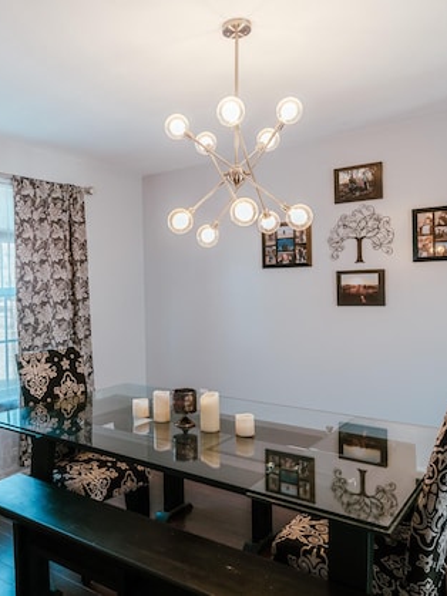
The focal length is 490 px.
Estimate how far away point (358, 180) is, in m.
3.44
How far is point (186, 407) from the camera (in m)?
2.40
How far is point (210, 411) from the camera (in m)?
2.19
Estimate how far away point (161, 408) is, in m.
2.36
